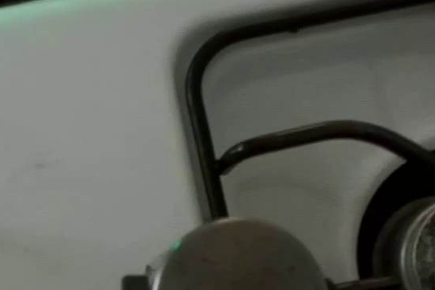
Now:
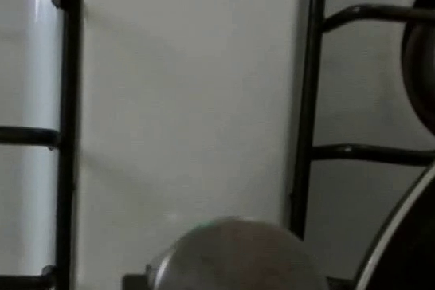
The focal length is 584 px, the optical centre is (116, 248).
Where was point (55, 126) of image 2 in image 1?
out of view
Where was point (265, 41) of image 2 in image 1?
out of view
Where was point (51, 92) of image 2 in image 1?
out of view
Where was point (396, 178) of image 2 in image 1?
out of view
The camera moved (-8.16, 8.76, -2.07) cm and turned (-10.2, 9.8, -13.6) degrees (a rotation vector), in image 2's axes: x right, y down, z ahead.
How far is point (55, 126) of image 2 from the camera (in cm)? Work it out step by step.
Match in image 1: out of view, so can't triangulate
Depth ≈ 25.8 cm
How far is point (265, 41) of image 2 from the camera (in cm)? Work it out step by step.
Match in image 1: out of view, so can't triangulate
Depth ≈ 26.0 cm
